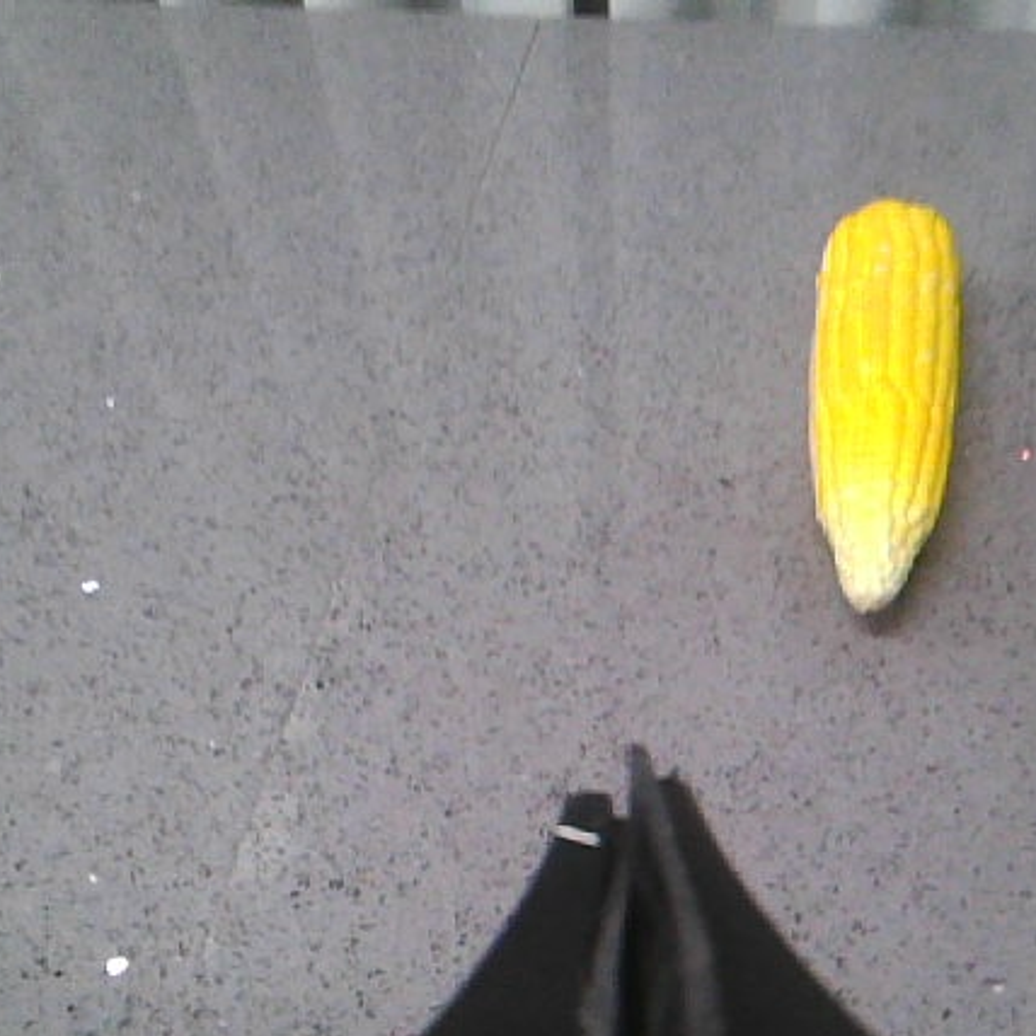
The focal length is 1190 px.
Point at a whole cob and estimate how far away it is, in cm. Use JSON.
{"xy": [887, 395], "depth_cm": 38.5}
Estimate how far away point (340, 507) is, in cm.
41.3
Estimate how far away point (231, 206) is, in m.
0.540
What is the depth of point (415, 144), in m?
0.577
